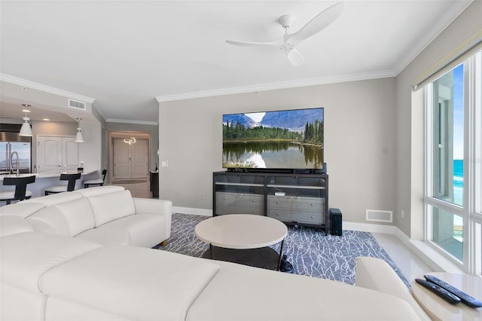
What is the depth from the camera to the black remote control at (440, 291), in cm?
95.4
